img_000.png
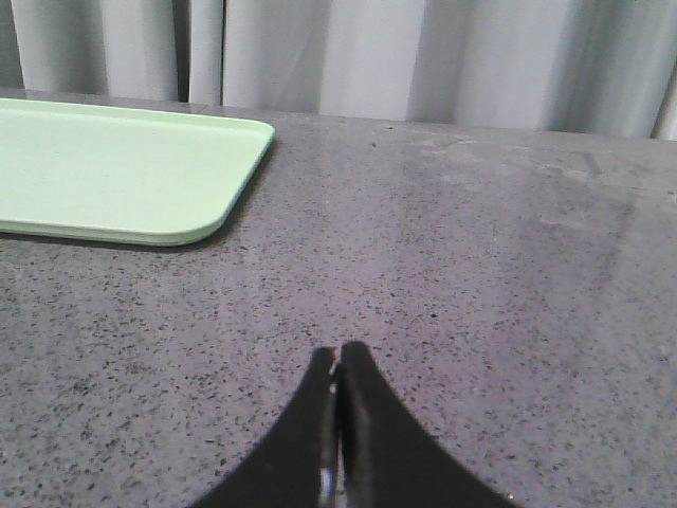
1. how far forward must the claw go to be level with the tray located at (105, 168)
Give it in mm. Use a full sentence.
In the pointing direction, the distance still to close between the jaws and the tray located at (105, 168) is 313 millimetres.
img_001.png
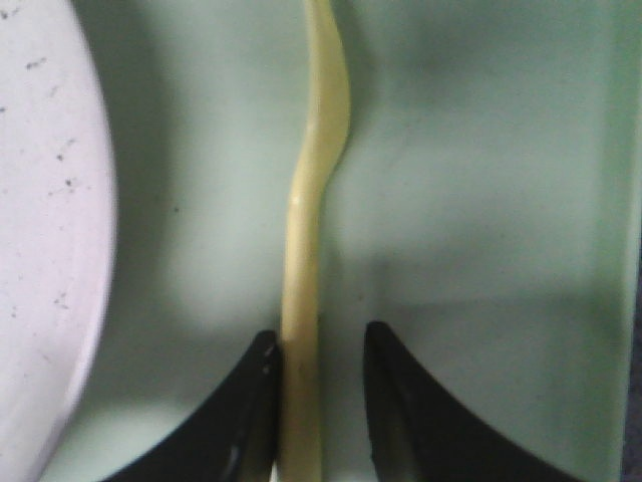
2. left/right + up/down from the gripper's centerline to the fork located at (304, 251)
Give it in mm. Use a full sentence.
You point straight at the fork located at (304, 251) after moving 6 millimetres left and 26 millimetres up.
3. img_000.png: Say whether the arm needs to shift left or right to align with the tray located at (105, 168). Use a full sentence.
The side of the gripper that the tray located at (105, 168) is on is the left.
